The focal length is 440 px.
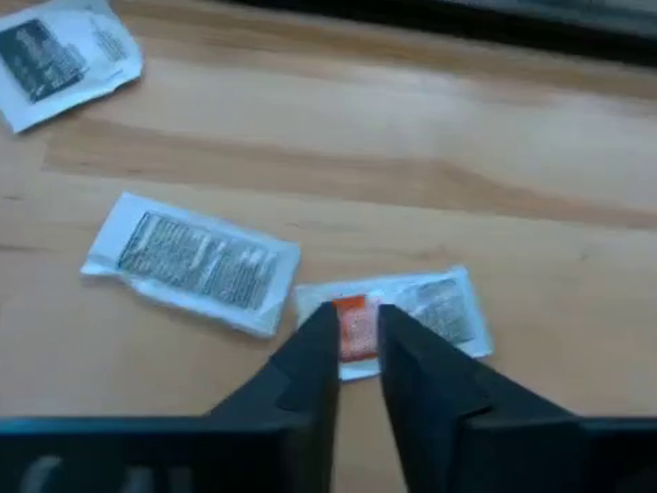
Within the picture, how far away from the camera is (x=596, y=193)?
0.603 feet

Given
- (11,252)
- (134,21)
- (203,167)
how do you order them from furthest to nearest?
(134,21), (203,167), (11,252)

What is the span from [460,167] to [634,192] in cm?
7.8

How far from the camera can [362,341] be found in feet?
0.467

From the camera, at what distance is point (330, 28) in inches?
7.68

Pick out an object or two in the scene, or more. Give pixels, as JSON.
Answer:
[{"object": "red-marked packet", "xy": [409, 308]}]

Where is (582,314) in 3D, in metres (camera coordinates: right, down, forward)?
(0.092, 0.025, 0.160)

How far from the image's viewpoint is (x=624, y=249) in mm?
175

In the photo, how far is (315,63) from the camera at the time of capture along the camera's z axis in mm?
186

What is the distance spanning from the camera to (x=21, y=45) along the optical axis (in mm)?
163

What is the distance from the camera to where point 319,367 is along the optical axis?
0.070 meters

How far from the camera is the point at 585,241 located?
17.3 centimetres

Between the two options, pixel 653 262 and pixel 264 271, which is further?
pixel 653 262

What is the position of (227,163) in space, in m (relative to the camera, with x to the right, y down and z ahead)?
(-0.036, -0.030, 0.160)

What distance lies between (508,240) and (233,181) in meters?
0.104

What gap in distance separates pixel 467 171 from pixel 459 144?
0.013 metres

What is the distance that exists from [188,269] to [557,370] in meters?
0.128

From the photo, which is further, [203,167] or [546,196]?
[546,196]
